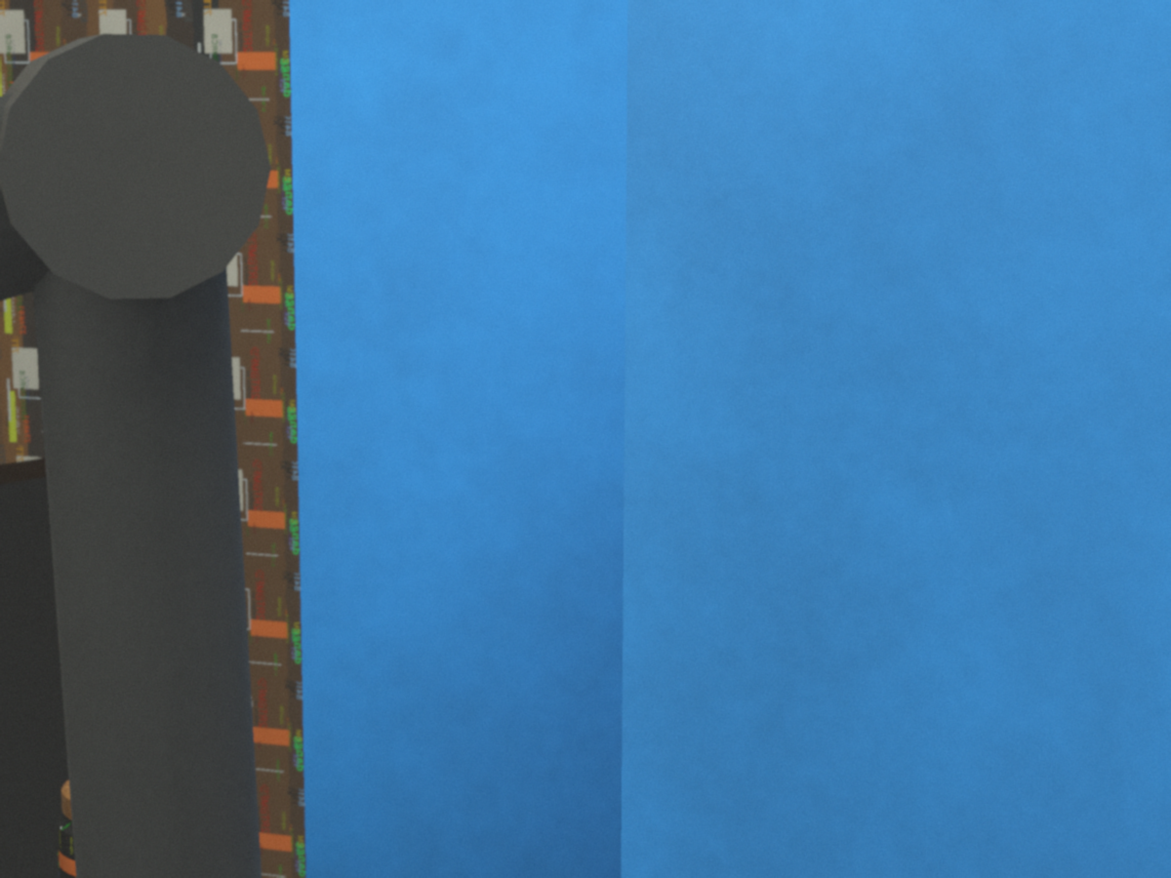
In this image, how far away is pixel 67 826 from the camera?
1.129 metres

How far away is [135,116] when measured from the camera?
0.476 m

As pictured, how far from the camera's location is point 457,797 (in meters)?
1.144

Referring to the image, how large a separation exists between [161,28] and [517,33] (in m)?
2.505

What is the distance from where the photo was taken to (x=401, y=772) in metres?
1.150

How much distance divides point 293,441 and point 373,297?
241.2 centimetres

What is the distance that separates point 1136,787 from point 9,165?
1.247 ft

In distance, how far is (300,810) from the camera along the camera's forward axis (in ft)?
11.810

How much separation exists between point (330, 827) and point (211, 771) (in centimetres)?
66.4

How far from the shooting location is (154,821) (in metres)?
0.515

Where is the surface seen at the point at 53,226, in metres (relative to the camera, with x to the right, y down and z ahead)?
(-0.121, -0.048, 0.474)

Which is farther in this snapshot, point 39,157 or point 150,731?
point 150,731

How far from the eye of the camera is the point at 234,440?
52.2cm

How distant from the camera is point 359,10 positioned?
108.5 centimetres

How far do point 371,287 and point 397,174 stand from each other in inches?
2.43

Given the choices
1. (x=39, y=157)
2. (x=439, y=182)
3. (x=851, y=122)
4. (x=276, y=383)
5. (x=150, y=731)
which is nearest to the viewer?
(x=39, y=157)

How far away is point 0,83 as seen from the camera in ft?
11.598

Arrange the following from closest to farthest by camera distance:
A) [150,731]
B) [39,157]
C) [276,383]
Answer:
[39,157], [150,731], [276,383]

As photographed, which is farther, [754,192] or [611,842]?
[611,842]

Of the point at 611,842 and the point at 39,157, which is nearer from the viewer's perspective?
the point at 39,157

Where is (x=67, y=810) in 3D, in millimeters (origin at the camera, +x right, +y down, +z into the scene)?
(-280, 200, 1128)

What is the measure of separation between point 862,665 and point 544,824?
49.0cm

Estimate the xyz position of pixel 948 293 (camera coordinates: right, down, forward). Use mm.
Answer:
(112, -45, 644)
